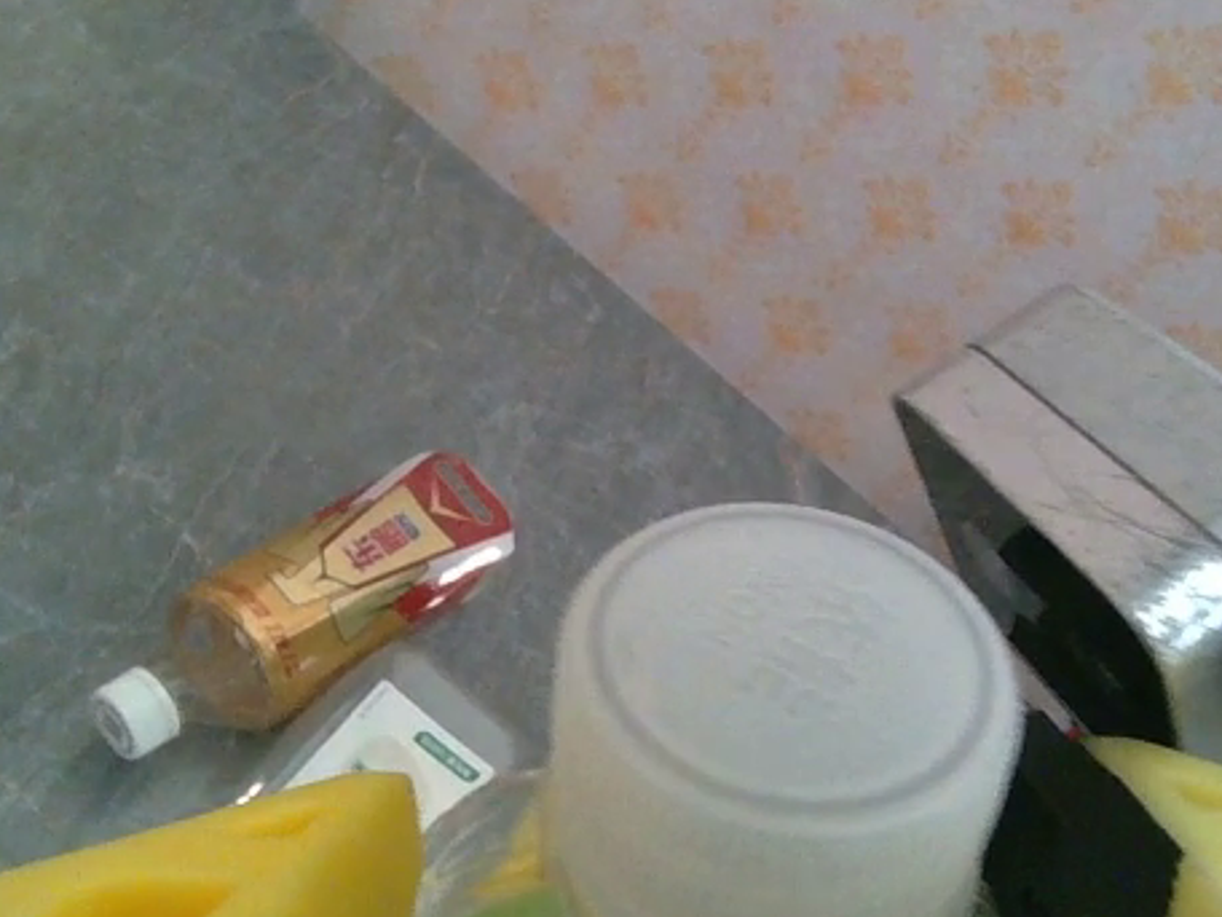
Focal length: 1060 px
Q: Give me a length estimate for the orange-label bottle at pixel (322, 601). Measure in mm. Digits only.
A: 185
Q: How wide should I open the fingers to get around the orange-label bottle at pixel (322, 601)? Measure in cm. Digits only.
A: 6.2
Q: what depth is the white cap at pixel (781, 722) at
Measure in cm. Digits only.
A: 6.8
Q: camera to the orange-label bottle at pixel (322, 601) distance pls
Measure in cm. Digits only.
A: 42.5
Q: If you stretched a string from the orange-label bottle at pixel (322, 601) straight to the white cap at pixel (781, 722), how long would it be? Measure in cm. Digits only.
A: 39.8
